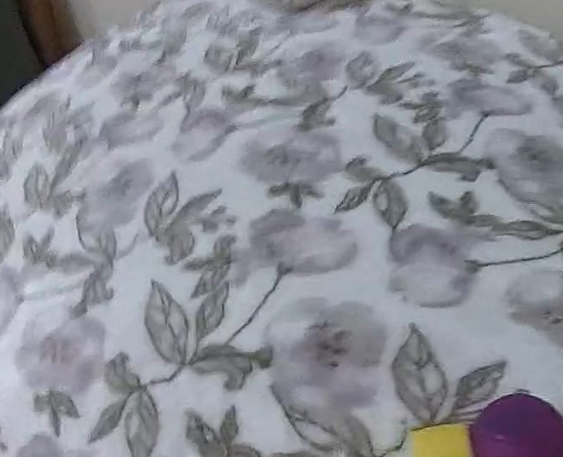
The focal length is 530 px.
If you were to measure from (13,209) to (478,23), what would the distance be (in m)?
0.459

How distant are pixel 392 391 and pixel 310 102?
251 millimetres

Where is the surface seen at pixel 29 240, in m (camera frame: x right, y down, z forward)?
(-0.200, -0.002, 0.380)

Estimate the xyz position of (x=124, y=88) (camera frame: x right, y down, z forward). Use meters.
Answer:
(-0.161, -0.142, 0.496)

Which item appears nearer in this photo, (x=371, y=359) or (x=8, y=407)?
(x=371, y=359)

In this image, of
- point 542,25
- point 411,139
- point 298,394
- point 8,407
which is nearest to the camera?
point 298,394

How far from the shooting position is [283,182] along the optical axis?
1.174 feet

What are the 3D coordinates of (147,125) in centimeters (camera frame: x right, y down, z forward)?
(-11.9, -9.1, 44.0)

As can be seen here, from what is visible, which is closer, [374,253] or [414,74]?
[374,253]

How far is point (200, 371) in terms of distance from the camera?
0.275 meters

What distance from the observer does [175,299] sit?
31.1 centimetres

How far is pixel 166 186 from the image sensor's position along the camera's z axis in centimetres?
38.0

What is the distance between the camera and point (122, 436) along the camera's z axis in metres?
0.259

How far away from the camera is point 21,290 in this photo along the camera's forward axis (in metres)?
0.348

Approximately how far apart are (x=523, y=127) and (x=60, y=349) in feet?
1.163

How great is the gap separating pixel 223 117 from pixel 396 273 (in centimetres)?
21.1

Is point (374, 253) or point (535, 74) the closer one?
point (374, 253)

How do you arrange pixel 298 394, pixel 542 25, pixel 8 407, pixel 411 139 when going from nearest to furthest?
pixel 298 394, pixel 8 407, pixel 411 139, pixel 542 25

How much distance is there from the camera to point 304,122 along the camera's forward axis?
399 mm

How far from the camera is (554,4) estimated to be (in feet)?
1.520

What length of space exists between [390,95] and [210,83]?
0.163m

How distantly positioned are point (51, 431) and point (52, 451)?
12 mm

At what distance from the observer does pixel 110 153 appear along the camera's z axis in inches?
16.76
